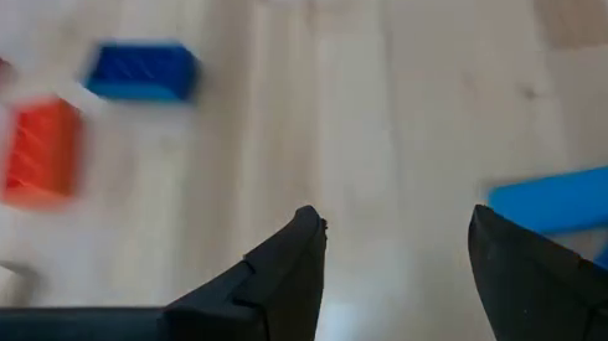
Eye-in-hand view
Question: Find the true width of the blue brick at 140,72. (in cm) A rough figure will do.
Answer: About 4 cm, judging by the image.

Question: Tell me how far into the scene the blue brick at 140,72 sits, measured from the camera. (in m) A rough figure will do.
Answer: Somewhere near 0.25 m.

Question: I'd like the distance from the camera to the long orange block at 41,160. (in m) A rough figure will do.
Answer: It's roughly 0.24 m from the lens.

